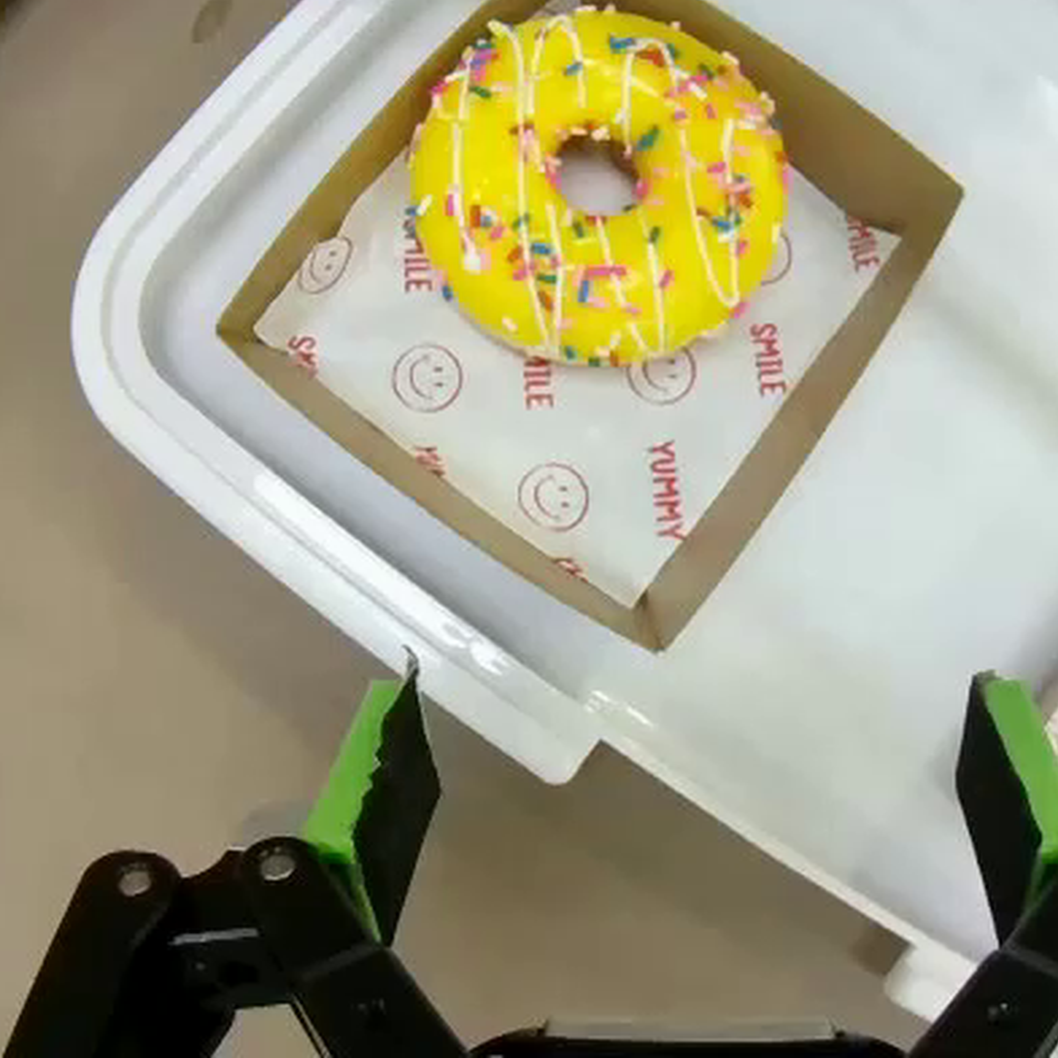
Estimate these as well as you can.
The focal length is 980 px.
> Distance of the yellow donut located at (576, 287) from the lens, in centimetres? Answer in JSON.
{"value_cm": 22.0}
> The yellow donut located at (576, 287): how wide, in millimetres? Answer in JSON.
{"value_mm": 90}
